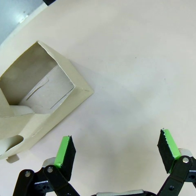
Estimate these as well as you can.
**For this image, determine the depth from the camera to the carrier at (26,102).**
27.1 centimetres

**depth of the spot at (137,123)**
22.7 centimetres

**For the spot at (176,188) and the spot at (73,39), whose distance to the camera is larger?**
the spot at (73,39)

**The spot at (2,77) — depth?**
18.0 centimetres

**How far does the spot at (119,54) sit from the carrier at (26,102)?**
19.8 centimetres

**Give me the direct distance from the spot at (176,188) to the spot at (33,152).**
27.1 centimetres

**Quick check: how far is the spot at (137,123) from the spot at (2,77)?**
21.7 centimetres

